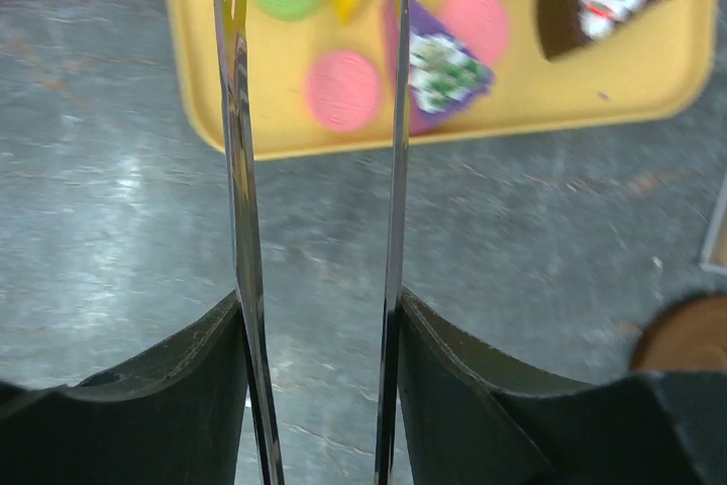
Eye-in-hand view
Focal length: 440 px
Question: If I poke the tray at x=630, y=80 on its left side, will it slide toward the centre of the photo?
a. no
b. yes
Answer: a. no

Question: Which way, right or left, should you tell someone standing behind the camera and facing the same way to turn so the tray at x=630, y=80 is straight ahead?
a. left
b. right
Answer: b. right

